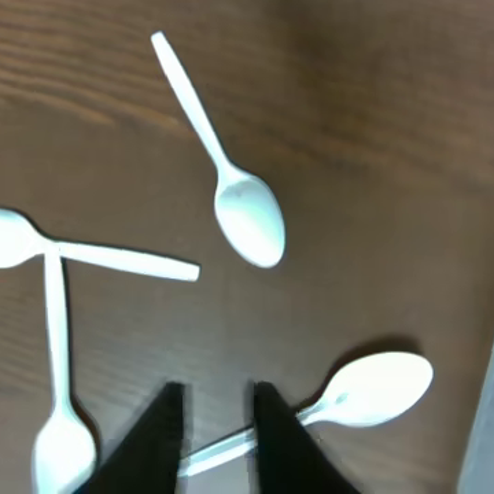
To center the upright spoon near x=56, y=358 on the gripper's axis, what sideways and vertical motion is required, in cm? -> left by 9.8, down by 11.5
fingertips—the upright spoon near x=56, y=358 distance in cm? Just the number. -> 21.3
